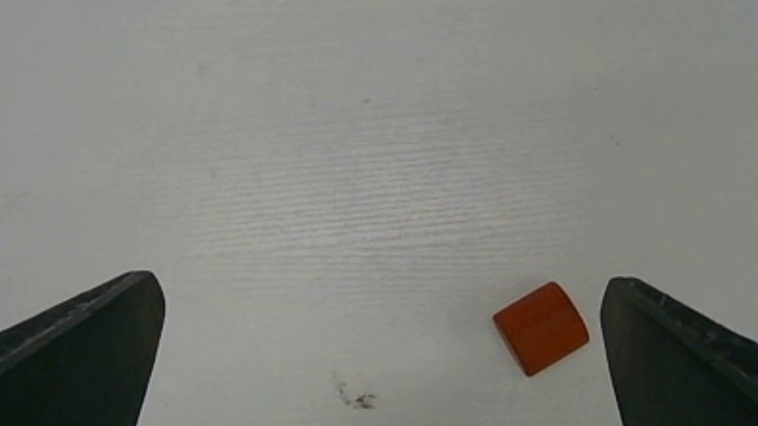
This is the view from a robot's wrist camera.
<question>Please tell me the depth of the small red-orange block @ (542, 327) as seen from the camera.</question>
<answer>Estimated at 29.8 cm.</answer>
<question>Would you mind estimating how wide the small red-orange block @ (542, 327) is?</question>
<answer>Probably around 3.0 cm.</answer>
